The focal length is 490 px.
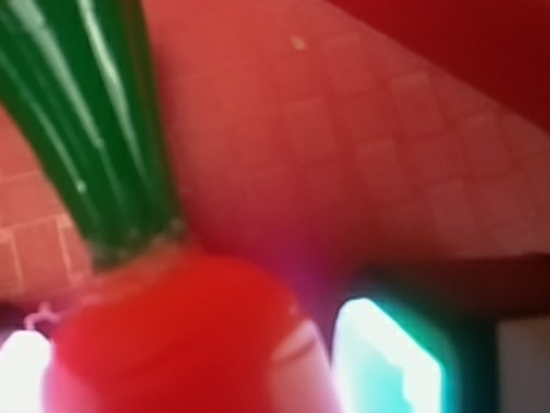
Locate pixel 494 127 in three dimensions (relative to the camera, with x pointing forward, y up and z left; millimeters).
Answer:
(77, 12, -33)

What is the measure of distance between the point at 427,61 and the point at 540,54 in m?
0.015

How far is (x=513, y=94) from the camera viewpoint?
0.247 feet

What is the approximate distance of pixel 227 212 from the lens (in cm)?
6.8

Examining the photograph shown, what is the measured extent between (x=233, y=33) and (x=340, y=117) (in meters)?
0.020

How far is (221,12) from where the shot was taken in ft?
0.228

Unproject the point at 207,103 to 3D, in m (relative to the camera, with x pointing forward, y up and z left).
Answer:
(0.068, 0.014, 0.009)

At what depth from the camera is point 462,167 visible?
0.246 feet

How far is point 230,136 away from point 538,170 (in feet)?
0.152

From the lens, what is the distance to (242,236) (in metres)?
0.069

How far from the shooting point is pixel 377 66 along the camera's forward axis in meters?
0.073

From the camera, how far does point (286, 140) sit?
0.070 meters

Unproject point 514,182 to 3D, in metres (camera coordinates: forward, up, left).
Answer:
(0.077, 0.003, -0.035)

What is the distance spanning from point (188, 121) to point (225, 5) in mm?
18

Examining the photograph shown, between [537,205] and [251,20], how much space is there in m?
0.050

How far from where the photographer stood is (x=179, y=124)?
0.221 ft

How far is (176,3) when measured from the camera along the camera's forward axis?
0.224 ft

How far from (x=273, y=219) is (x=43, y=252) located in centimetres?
3.2
